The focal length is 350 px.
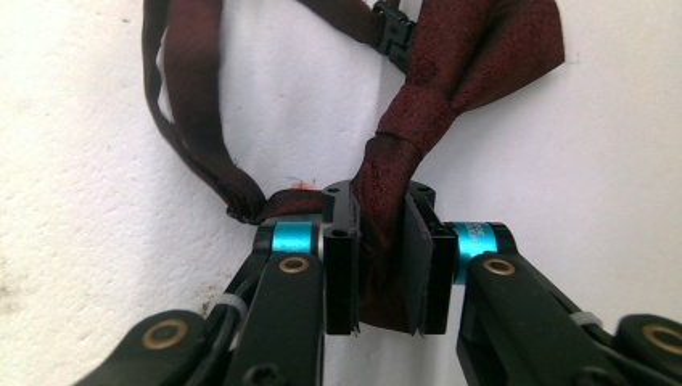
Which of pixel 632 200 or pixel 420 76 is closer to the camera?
pixel 420 76

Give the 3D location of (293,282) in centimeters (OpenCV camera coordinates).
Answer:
(-0.9, 1.6, 6.5)

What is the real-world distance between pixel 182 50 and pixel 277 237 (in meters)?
0.064

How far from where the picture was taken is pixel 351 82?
0.407 ft

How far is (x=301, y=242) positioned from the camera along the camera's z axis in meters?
0.080

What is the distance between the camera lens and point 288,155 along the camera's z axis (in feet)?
0.397

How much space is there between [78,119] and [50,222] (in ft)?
0.122

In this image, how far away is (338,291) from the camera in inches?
3.09

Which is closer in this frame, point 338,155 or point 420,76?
point 420,76

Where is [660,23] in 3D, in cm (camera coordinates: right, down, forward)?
(11.5, -6.1, 12.6)

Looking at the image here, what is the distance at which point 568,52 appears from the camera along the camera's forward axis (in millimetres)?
126

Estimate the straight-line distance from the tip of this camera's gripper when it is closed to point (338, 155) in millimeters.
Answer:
24

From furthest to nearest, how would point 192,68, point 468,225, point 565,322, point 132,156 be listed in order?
1. point 132,156
2. point 192,68
3. point 468,225
4. point 565,322

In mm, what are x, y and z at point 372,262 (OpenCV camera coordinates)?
(8, 18, 91)

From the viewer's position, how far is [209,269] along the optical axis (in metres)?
0.116

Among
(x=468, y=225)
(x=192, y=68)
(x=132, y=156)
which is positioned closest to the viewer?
(x=468, y=225)

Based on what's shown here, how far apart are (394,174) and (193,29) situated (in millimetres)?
74

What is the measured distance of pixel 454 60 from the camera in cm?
9.0

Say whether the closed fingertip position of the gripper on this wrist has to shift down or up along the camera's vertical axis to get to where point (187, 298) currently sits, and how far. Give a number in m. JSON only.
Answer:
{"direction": "down", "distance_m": 0.027}

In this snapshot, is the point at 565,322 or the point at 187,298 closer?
the point at 565,322

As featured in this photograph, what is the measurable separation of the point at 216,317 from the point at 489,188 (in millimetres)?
97

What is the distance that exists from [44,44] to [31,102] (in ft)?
0.074

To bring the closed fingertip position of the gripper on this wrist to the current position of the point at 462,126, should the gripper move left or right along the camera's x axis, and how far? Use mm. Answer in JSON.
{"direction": "right", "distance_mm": 34}

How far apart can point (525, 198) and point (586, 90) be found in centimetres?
4.6

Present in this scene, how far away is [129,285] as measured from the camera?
11.6cm

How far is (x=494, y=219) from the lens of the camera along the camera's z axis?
0.119 m

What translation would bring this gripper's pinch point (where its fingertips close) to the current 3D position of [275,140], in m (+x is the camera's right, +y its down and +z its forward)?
(-0.032, -0.026, 0.008)
